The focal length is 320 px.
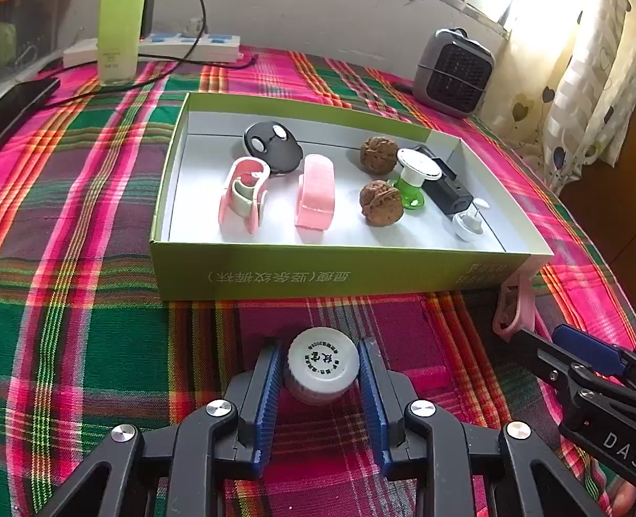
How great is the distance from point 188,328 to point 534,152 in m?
0.857

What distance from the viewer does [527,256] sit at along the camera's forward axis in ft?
0.547

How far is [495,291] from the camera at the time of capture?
19.1 centimetres

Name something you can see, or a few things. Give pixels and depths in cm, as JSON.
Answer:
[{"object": "plaid cloth", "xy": [58, 329], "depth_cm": 10.2}, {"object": "clip", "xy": [514, 309], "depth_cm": 16.6}, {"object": "box", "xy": [344, 270], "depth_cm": 13.4}, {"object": "white-capped bottle", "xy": [322, 370], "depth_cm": 10.8}]

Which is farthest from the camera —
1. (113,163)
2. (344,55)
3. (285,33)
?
(344,55)

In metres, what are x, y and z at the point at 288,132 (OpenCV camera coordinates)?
(-0.020, -0.087, 0.211)

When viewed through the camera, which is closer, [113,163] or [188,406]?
[188,406]

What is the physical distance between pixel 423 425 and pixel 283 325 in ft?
0.260

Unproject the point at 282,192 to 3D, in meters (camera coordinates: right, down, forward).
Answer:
(-0.022, -0.040, 0.193)

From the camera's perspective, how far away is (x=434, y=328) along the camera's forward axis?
0.158 m

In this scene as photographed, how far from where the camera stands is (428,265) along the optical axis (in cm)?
14.6

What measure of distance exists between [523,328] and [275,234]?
0.474 ft

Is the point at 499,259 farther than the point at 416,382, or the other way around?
the point at 499,259

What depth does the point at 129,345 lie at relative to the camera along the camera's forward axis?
0.361 feet

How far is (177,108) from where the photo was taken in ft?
0.772

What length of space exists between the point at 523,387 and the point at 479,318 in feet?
0.166

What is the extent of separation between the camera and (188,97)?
0.187 meters

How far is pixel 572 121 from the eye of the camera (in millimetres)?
458
